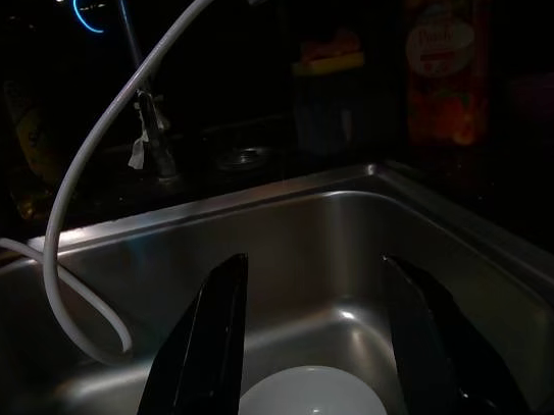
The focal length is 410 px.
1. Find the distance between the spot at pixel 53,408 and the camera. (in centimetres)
48.7 cm
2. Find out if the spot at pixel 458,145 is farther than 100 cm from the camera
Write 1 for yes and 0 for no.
0
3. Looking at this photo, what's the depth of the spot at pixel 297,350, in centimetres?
51.4 cm
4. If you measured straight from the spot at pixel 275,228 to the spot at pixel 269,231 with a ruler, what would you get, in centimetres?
0.8 cm
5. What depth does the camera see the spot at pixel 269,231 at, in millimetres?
506 mm
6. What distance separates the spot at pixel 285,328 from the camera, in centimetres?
53.2 cm
